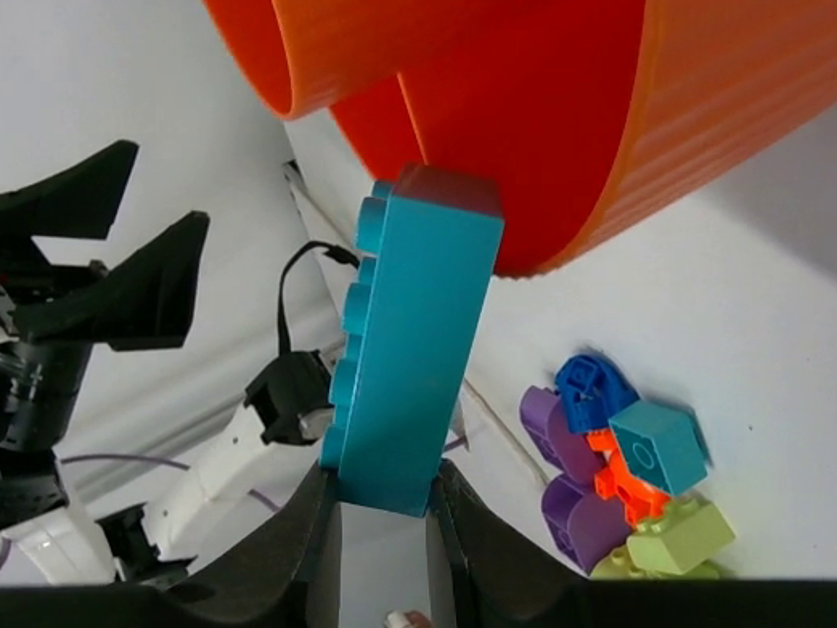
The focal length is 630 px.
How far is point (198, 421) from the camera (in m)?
1.027
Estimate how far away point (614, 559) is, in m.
0.362
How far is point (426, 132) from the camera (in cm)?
12.8
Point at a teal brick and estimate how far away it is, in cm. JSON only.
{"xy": [412, 341], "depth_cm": 11.6}
